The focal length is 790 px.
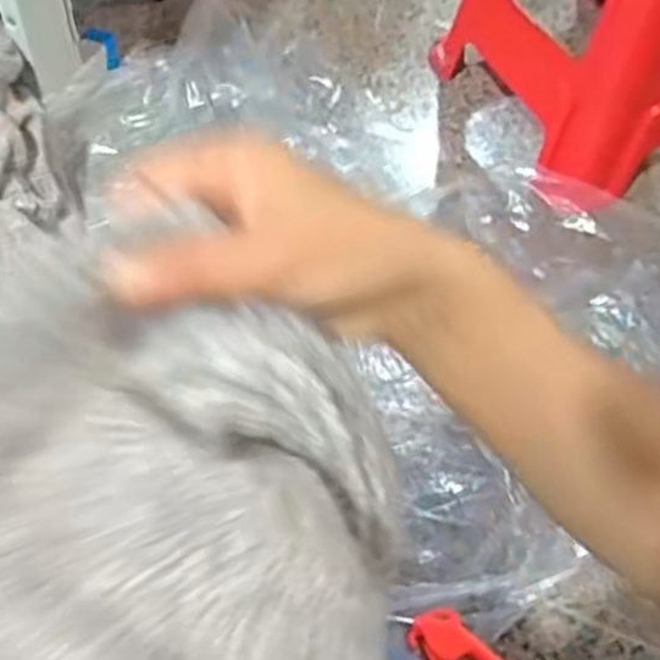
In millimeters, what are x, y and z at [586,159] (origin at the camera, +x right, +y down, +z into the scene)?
(346, -233, 1121)

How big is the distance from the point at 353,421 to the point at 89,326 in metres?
0.100

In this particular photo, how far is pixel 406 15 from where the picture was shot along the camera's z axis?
4.511ft

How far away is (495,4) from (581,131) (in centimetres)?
22.5

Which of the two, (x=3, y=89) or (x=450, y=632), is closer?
(x=450, y=632)

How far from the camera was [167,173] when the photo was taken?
0.288 meters

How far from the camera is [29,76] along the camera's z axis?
1.113 metres

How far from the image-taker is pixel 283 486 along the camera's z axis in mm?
249

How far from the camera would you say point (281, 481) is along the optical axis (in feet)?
0.828

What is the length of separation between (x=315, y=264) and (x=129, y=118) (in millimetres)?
1025

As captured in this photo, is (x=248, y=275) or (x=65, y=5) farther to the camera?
(x=65, y=5)

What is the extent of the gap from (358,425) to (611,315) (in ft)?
2.773

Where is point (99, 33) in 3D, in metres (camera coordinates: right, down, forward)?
(-0.368, -0.469, 1.232)

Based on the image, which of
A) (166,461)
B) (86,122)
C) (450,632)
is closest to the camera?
(166,461)

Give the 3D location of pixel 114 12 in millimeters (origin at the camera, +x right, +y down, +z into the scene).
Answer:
(-366, -532, 1309)

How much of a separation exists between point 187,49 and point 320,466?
111.0cm

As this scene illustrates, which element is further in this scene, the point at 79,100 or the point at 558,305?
the point at 79,100

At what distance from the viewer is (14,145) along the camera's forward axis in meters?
1.023

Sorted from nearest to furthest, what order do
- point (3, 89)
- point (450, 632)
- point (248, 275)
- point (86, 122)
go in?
point (248, 275), point (450, 632), point (3, 89), point (86, 122)

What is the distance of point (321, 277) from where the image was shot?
0.292 meters

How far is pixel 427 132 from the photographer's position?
1.242 metres

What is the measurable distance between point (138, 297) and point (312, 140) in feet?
3.056

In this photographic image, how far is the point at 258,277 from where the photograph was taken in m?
0.290
